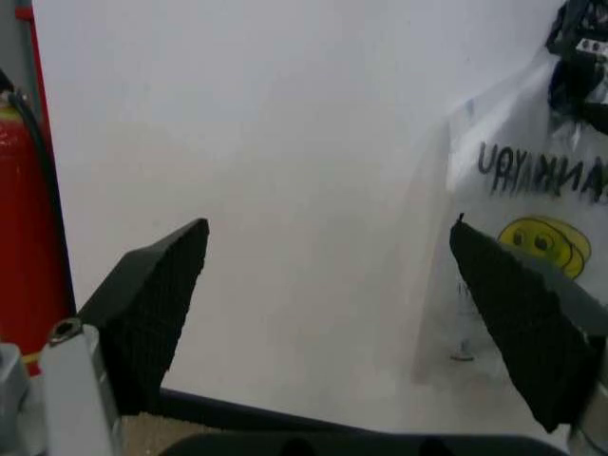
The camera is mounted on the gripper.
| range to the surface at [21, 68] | 53 centimeters |
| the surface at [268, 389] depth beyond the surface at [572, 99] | 20 centimeters |
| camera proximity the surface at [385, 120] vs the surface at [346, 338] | The surface at [385, 120] |
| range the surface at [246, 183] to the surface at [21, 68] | 43 centimeters |
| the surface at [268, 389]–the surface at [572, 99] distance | 58 centimeters |
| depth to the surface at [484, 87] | 43 centimeters |
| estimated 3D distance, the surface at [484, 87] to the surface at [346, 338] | 36 centimeters |
